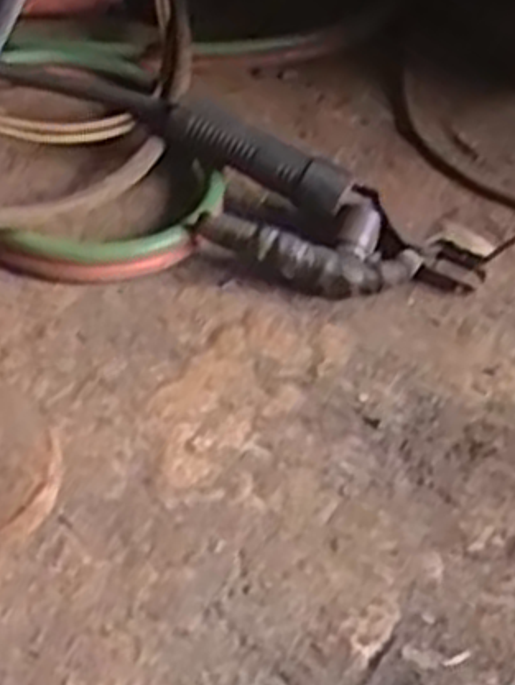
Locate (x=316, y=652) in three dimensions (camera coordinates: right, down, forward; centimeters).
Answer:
(2.8, 14.1, 55.2)

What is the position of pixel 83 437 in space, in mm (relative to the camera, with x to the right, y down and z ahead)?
(-92, 50, 632)

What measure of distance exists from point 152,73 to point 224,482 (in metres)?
0.313

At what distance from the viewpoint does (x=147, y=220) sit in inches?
29.53

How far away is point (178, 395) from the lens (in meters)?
0.650

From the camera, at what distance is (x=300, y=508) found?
0.609 meters

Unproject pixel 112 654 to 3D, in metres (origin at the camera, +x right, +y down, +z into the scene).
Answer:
(-0.065, 0.139, 0.547)

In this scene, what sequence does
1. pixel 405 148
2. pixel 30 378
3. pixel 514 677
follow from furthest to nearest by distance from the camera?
pixel 405 148 → pixel 30 378 → pixel 514 677

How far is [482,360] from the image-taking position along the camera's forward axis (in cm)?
67.6

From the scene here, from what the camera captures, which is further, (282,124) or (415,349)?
(282,124)

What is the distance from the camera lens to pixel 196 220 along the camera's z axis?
70.3cm

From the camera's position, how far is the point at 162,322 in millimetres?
684

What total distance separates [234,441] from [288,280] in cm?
11.5

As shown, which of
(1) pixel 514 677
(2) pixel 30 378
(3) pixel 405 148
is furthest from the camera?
(3) pixel 405 148

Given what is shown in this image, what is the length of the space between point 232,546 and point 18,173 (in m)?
0.320

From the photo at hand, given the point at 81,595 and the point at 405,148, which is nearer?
the point at 81,595

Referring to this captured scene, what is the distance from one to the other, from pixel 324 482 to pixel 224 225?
0.170 metres

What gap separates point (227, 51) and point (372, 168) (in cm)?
14.4

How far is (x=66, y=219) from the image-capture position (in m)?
0.713

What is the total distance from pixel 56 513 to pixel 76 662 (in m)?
0.081

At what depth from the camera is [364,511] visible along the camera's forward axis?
61.0 cm

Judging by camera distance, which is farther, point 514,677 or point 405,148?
point 405,148

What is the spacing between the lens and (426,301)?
2.306ft
